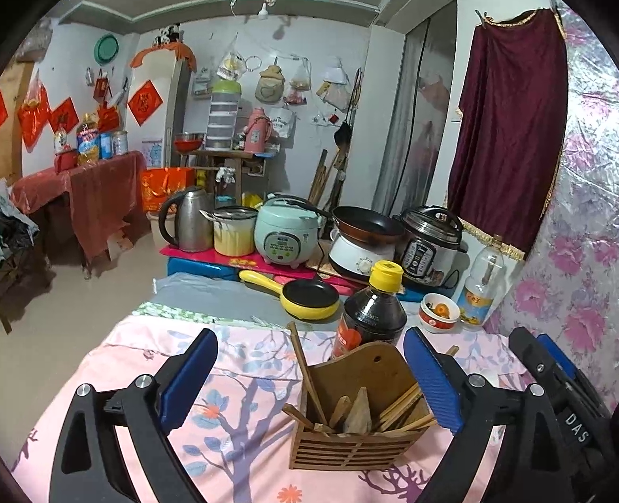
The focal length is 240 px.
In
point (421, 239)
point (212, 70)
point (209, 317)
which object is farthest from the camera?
point (212, 70)

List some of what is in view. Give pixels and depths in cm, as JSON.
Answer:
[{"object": "pink floral tablecloth", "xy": [124, 370], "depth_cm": 30.0}]

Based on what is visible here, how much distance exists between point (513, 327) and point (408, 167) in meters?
1.810

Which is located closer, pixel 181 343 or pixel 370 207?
pixel 181 343

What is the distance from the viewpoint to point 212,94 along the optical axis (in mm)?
1522

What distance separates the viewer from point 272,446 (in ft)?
0.833

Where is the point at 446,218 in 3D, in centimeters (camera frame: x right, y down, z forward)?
(50.8, -12.6, 79.5)

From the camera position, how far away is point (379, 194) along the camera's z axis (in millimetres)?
2097

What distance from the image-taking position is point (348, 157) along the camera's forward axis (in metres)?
1.974

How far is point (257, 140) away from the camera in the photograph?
1.719 metres

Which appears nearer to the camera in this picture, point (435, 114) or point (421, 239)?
point (421, 239)

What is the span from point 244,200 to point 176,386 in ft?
6.365

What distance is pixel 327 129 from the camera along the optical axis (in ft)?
6.619

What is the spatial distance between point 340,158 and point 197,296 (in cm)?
183.7

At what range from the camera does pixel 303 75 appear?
5.813 feet

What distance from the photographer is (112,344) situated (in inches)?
13.40

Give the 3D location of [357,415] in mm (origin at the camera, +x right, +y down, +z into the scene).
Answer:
(51, 174, 214)

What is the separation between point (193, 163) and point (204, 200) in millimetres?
1455
